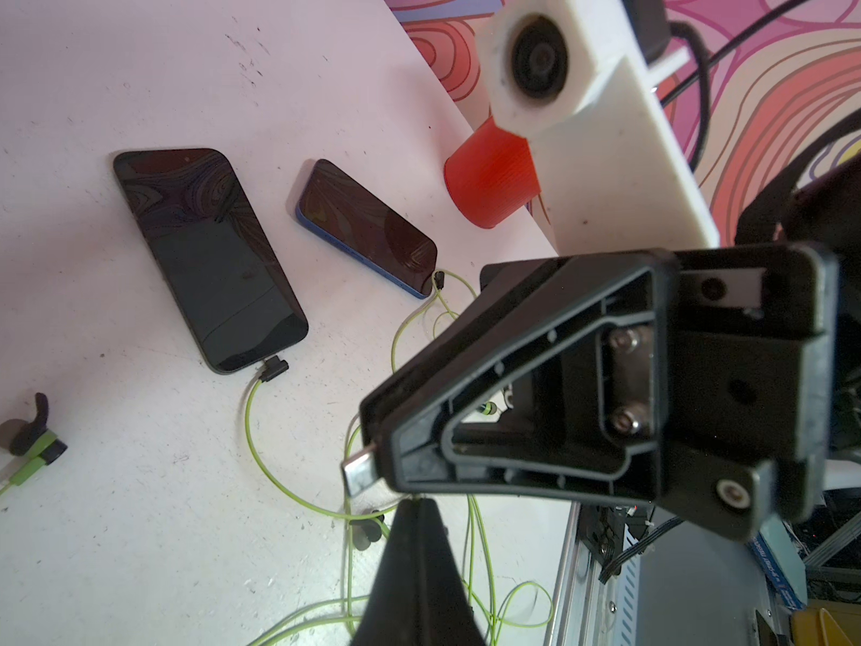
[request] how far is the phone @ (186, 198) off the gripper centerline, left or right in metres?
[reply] About 0.152 m to the left, I think.
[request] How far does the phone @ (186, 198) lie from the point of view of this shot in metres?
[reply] 0.244 m or so.
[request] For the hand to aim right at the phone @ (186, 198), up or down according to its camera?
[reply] Shift up, then it points at the phone @ (186, 198).
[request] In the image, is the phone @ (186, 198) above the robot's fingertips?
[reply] Yes.
